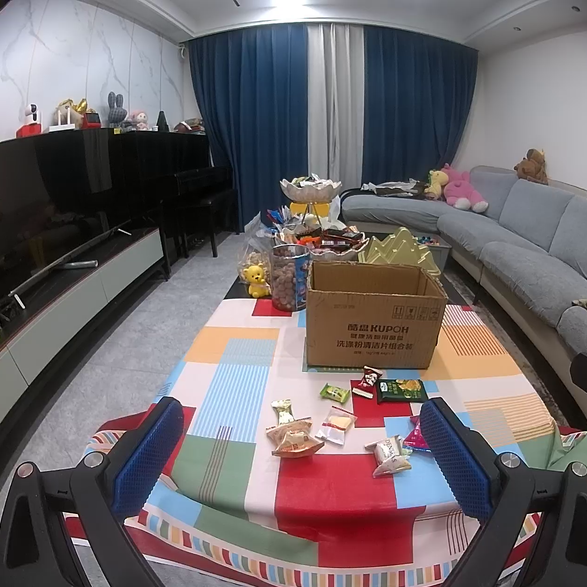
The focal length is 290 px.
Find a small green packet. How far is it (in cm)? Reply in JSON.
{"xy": [334, 393], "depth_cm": 45.3}
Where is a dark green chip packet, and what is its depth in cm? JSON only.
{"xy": [401, 390], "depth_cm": 45.4}
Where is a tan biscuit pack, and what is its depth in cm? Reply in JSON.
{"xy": [295, 440], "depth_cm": 34.8}
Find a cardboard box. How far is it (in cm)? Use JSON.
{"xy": [373, 316], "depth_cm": 45.7}
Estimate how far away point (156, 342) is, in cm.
128.4
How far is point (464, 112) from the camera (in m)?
2.129
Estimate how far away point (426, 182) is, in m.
2.592
